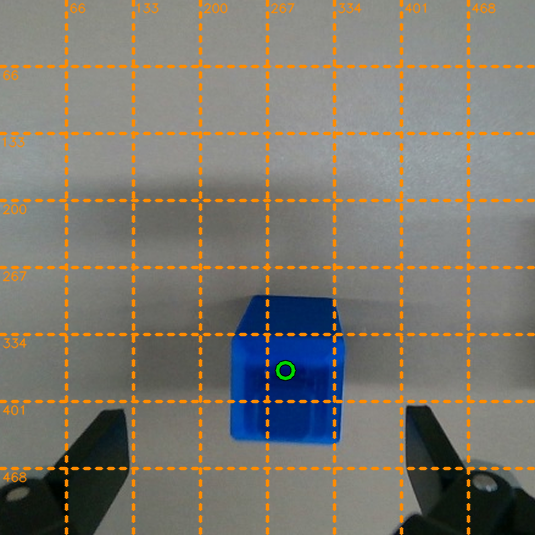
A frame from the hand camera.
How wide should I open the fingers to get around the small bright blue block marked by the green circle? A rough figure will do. Around 43mm across.
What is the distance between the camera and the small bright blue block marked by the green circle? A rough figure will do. It's about 179mm away.
